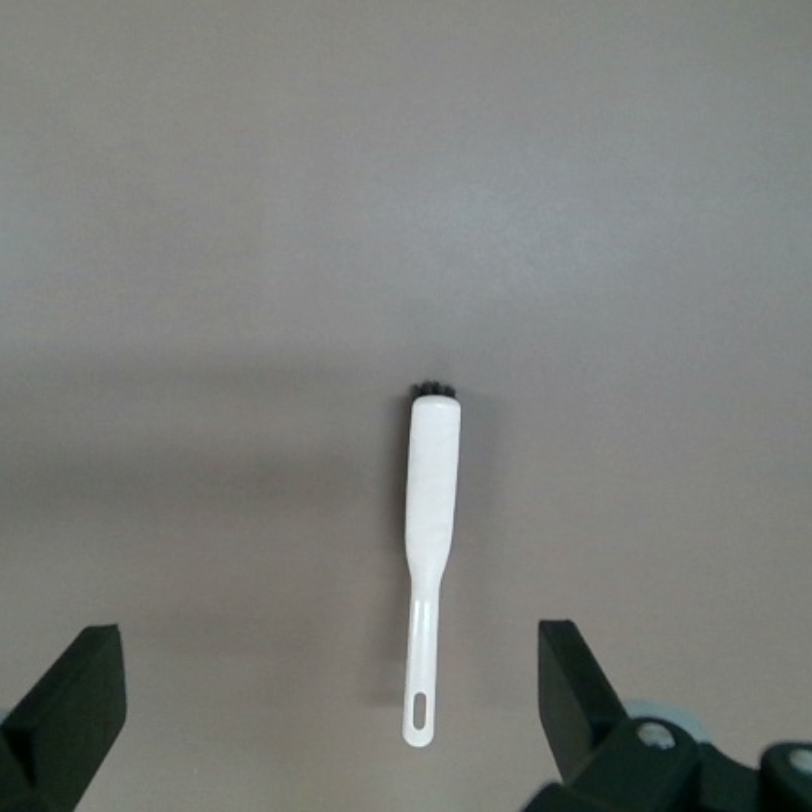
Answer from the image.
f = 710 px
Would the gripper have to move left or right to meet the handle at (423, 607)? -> From what I can see, right.
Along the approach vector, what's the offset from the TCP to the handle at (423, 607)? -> About 0.38m, forward only.
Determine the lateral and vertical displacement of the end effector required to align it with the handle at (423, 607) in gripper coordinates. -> Move the gripper 0.05m right and 0.17m down.
